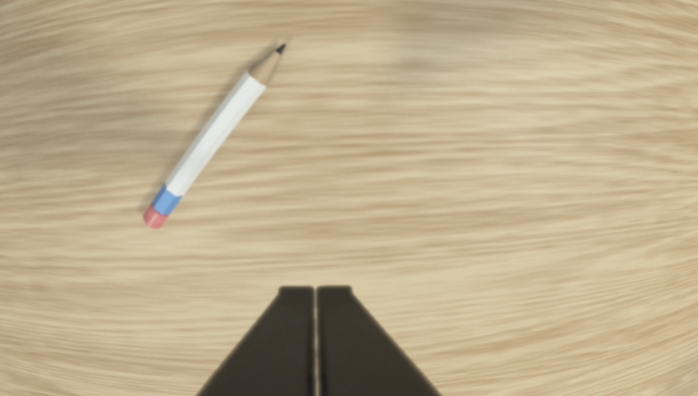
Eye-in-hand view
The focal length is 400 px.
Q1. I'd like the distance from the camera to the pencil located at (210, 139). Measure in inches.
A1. 5.7 in or so.

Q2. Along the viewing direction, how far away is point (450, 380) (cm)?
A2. About 22.3 cm from the camera.

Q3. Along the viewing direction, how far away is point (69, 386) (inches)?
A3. It's 8.3 in away.

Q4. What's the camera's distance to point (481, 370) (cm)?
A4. 22.2 cm.

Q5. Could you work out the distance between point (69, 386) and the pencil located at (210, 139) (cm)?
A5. ~21.7 cm

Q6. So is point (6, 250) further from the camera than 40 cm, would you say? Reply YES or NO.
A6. NO

